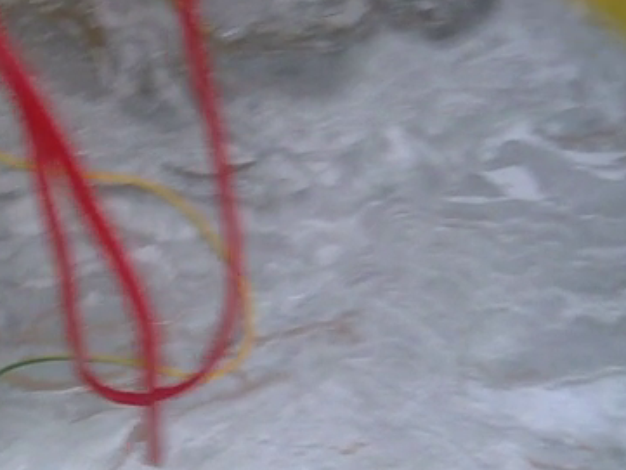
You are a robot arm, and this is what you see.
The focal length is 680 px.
The camera is separated from pixel <410, 139> by 33.7 cm.
Looking through the camera, pixel <366, 144> is about 32.4 cm away.
The estimated distance from pixel <58, 191> to pixel <410, 139> is 16.9 cm.
From the lens, pixel <444, 78> is about 36.4 cm away.
Out of pixel <540, 236> and pixel <196, 401>, closest to the camera is pixel <196, 401>.
The photo places pixel <58, 191> at a depth of 24.8 cm.
The range from the camera to pixel <139, 30> is 29.1 cm.
